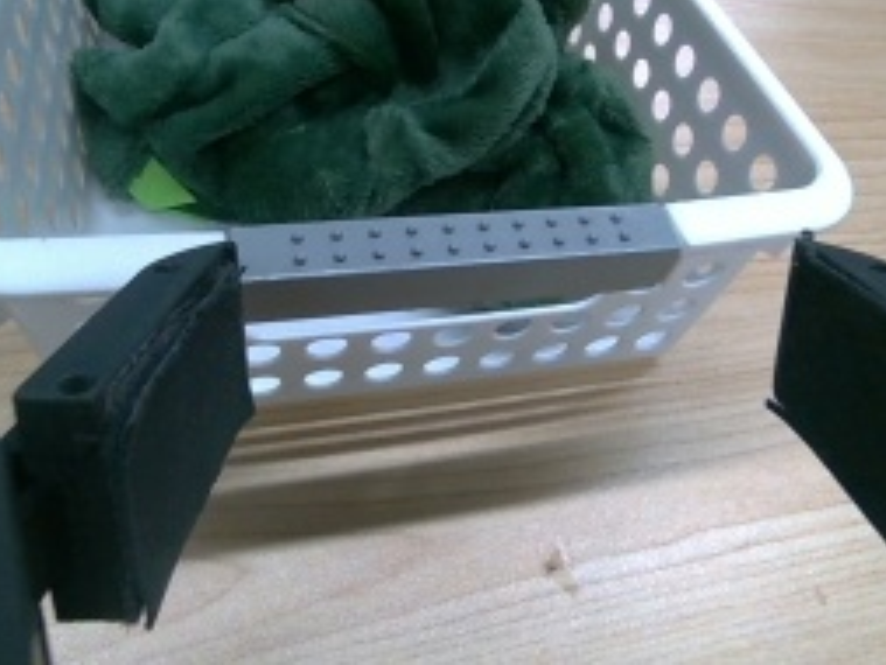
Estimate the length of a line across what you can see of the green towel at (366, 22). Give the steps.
Actual span ~ 13.5 cm
Endpoints: (118, 36), (583, 11)
Apparent span = sqrt((583 - 118)**2 + (36 - 11)**2) = 466 px
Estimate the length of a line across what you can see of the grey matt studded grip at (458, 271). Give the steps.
Actual span ~ 1.7 cm
Endpoints: (455, 216), (461, 307)
Apparent span = sqrt((461 - 455)**2 + (307 - 216)**2) = 91 px
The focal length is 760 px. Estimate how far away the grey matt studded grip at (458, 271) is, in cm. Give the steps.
Distance = focal length * actual span / apparent span = 760 * 1.7 / 91 = 14.2 cm
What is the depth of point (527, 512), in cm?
17.9
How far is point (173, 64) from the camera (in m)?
0.183
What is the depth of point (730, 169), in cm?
18.7
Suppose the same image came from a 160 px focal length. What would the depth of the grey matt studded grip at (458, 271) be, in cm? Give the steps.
Distance = focal length * actual span / apparent span = 160 * 1.7 / 91 = 3.0 cm
